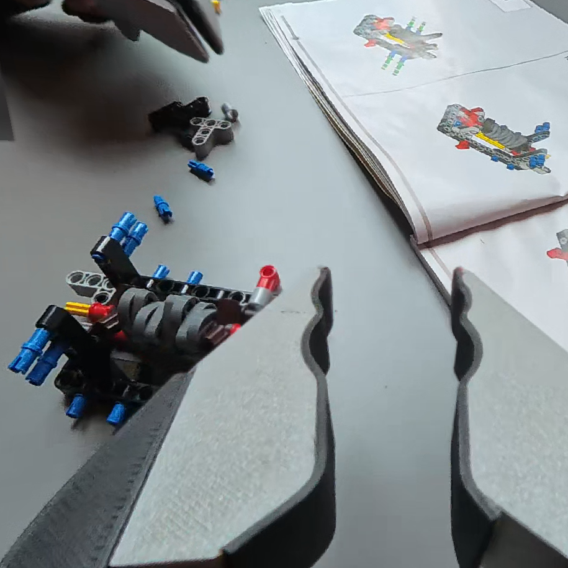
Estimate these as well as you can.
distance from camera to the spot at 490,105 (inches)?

11.2 inches

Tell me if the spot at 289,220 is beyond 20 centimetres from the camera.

yes

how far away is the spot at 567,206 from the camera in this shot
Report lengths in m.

0.226 metres

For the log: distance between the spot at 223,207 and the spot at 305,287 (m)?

0.152 metres

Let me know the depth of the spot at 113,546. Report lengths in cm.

6.8 centimetres

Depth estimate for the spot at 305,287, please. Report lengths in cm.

12.4 centimetres

